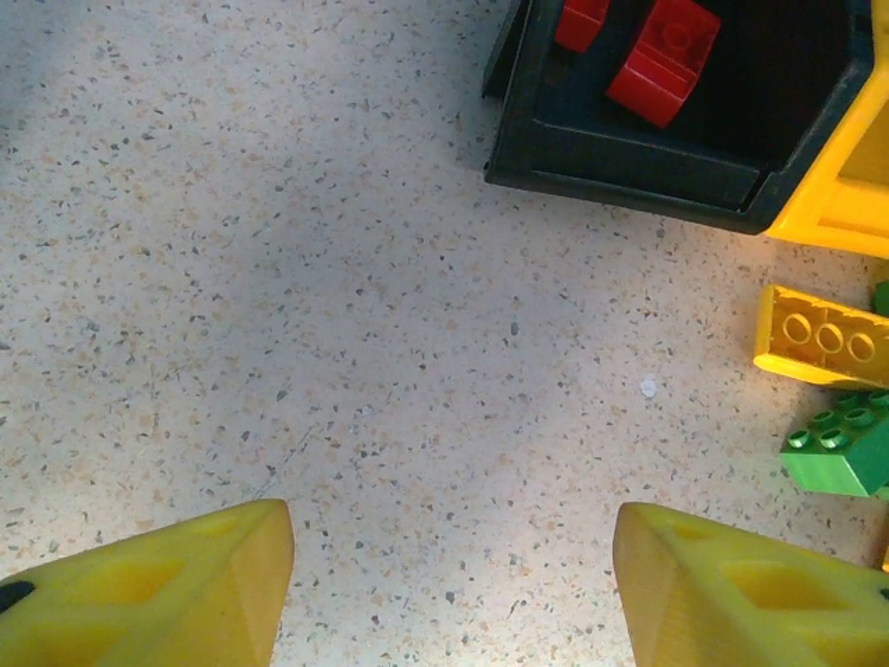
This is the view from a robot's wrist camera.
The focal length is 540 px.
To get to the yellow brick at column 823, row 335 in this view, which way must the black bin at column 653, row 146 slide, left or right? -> Right
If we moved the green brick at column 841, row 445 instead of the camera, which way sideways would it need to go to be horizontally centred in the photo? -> Left
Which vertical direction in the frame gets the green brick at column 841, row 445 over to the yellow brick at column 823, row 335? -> Up
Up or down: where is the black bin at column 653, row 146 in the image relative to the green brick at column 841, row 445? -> Up
